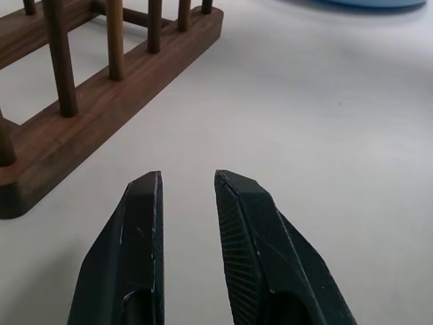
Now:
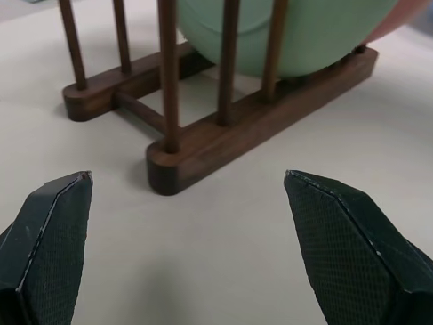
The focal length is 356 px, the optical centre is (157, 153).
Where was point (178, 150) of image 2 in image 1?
[14, 160]
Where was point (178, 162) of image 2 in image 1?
[16, 176]
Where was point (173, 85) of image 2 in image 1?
out of view
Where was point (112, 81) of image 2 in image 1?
out of view
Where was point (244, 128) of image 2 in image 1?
[95, 115]
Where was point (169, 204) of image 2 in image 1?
[14, 229]
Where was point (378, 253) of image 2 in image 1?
on the gripper
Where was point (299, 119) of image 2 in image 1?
[157, 93]
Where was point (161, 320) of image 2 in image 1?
out of view
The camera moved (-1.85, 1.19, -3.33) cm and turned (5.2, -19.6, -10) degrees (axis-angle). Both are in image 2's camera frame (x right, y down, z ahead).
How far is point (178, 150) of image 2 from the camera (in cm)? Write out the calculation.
In image 1: (14, 160)
Lens distortion: small
Corrected for the turn = (14, 160) rotated by (-5.2, 19.6, 10) degrees = (140, 178)
Parallax in x = 140 - 178 = -38 px
Pixels from centre = 140 - 157 = -17 px
Depth = (focal length * move right - pixels from centre * move ahead) / parallax = (356 * (-1.85) - (-17) * (-3.33)) / (-38) = (-658.6 - 56.61) / (-38) = -715.21 / (-38) = 18.8 cm
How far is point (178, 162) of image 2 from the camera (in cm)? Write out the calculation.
In image 1: (16, 176)
Lens distortion: small
Corrected for the turn = (16, 176) rotated by (-5.2, 19.6, 10) degrees = (139, 193)
Parallax in x = 139 - 178 = -39 px
Pixels from centre = 139 - 157 = -18 px
Depth = (focal length * move right - pixels from centre * move ahead) / parallax = (356 * (-1.85) - (-18) * (-3.33)) / (-39) = (-658.6 - 59.94) / (-39) = -718.54 / (-39) = 18.4 cm
